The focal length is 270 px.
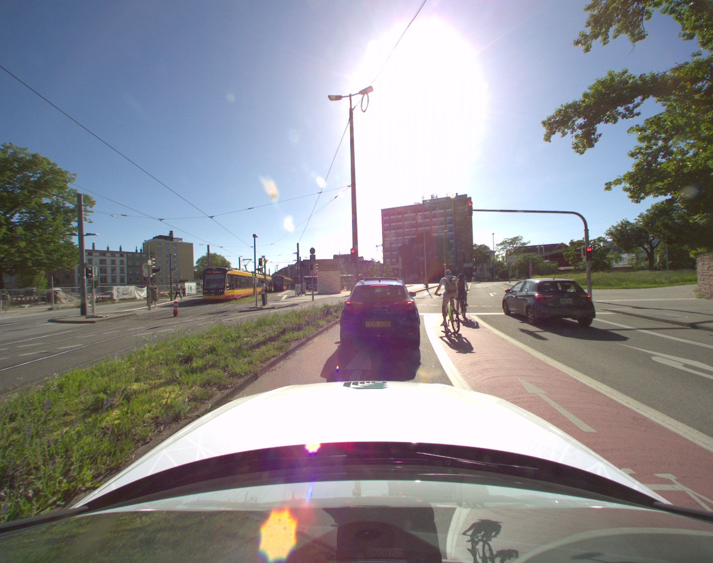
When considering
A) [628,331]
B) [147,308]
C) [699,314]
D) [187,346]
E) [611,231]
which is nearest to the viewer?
[187,346]

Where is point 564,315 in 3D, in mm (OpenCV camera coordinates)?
(6136, 1058, 8078)

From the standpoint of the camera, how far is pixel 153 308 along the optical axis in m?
20.3

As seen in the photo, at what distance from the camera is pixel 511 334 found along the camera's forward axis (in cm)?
713

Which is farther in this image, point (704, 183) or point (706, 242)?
point (706, 242)

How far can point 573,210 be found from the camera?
15583 millimetres

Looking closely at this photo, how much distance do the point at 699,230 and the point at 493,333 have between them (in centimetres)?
1245

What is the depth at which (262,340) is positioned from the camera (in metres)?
6.13

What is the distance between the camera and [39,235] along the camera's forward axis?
32.6m

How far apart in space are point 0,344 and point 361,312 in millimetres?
11595

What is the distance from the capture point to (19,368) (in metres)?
5.37

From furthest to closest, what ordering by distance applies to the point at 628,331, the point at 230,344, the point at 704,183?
the point at 704,183, the point at 628,331, the point at 230,344

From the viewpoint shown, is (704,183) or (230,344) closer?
(230,344)

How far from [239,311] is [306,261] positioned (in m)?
55.3

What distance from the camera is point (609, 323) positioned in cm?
852

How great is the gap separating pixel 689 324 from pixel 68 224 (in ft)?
201

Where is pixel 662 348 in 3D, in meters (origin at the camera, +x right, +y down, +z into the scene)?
(6.32, 1.42, 5.60)

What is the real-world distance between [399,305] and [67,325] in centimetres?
1599

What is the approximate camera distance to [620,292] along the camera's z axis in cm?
1898

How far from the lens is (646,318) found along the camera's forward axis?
9.52 metres

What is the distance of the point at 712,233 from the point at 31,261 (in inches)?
2325

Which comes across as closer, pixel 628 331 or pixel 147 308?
pixel 628 331

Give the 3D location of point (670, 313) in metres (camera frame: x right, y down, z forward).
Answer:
(11.16, 1.20, 9.65)
